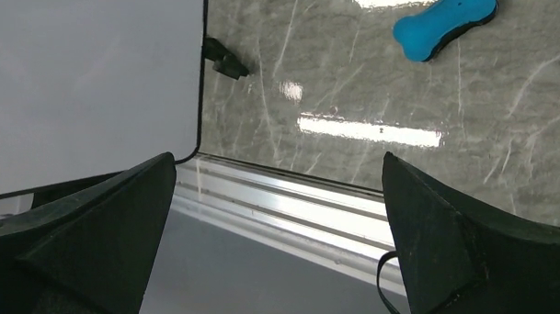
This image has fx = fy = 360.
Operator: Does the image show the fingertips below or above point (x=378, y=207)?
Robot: Above.
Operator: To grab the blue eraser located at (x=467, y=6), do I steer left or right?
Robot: Right!
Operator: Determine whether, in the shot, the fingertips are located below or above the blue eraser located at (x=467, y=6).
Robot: Below.
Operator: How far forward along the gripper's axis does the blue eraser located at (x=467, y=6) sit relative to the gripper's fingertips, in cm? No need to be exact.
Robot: Roughly 14 centimetres.
